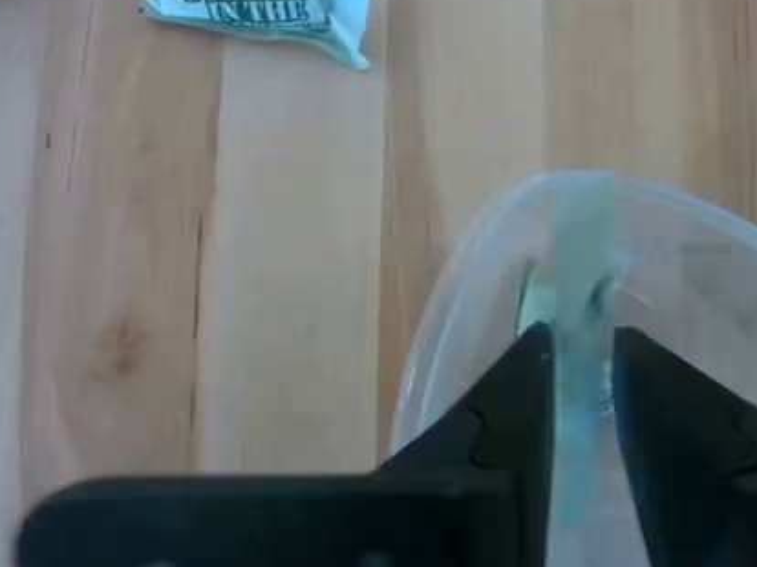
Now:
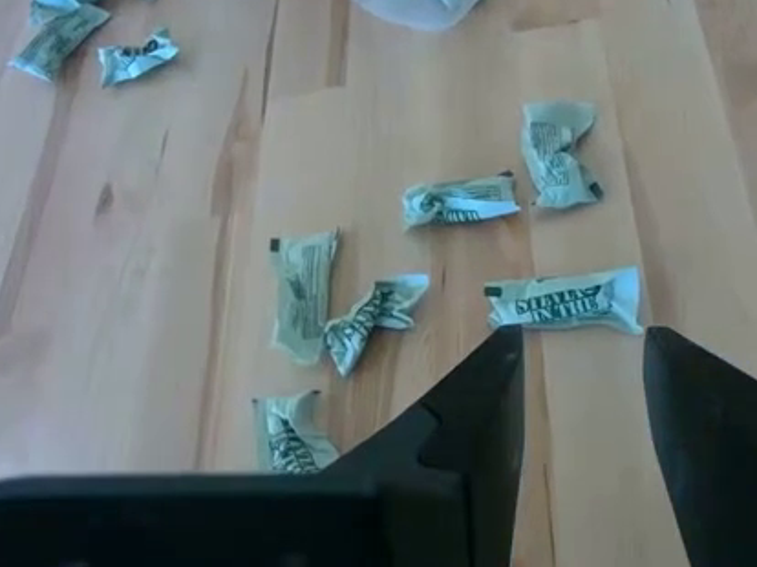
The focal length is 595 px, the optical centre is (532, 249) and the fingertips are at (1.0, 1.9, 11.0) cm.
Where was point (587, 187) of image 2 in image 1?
out of view
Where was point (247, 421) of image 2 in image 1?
out of view
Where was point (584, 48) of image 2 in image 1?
out of view
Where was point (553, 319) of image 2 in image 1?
[240, 22]
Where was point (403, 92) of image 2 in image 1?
out of view
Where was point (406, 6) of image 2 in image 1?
out of view
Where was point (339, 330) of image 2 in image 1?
out of view
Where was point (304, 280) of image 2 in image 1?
out of view
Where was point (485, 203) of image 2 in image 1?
out of view
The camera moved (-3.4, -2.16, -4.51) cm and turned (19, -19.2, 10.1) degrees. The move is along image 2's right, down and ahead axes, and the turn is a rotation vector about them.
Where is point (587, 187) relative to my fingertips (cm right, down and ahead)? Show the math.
Match in image 1: out of view, so can't triangulate
Depth by eye ≈ 25.9 cm
Right of the camera = (x − centre x) × depth ÷ focal length = (587 − 532) × 25.9 ÷ 595 = 2.4 cm
Down from the camera = (y − centre y) × depth ÷ focal length = (187 − 249) × 25.9 ÷ 595 = -2.7 cm
Offset = (right, down, depth) − fingertips = (2.4, -2.7, 25.9) − (1.0, 1.9, 11.0) = (1.4, -4.6, 14.9) cm
Between the fingers? no
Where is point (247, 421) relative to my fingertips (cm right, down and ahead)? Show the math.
Match in image 1: out of view, so can't triangulate
Depth by eye ≈ 24.5 cm
Right of the camera = (x − centre x) × depth ÷ focal length = (247 − 532) × 24.5 ÷ 595 = -11.7 cm
Down from the camera = (y − centre y) × depth ÷ focal length = (421 − 249) × 24.5 ÷ 595 = 7.1 cm
Offset = (right, down, depth) − fingertips = (-11.7, 7.1, 24.5) − (1.0, 1.9, 11.0) = (-12.7, 5.2, 13.5) cm
Between the fingers? no
